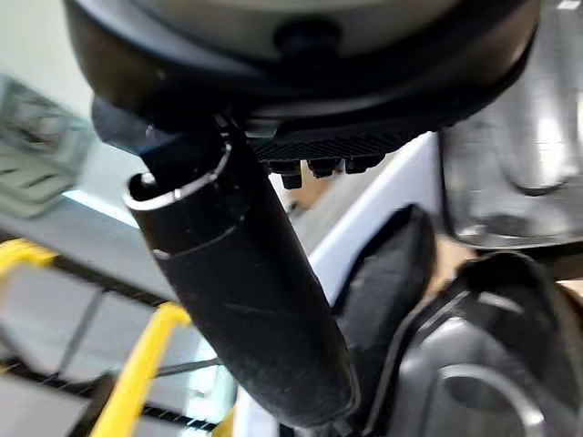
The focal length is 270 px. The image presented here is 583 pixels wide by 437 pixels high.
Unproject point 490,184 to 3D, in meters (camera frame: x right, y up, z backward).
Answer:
(0.169, 0.035, -0.230)

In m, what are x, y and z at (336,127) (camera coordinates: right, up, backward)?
(0.011, 0.022, -0.061)

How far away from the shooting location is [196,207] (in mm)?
52

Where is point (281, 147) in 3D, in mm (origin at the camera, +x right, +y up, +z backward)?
(-2, 21, -73)

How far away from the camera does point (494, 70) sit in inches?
2.06

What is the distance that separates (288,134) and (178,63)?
0.026 metres

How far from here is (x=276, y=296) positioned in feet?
0.205

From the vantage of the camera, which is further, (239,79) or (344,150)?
(344,150)

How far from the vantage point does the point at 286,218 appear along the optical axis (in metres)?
0.066

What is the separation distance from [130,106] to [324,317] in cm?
6.4

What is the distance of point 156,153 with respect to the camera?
0.053m

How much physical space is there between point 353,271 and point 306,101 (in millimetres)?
316

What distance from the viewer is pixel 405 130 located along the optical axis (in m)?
0.064

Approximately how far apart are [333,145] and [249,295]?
4.3 centimetres

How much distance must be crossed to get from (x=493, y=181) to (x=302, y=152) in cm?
22.5

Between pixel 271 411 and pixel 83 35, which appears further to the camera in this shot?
pixel 271 411

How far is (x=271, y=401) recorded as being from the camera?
0.076 m

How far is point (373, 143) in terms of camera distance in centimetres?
7.0

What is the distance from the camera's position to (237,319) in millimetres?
63

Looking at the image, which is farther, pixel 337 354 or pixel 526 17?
pixel 337 354
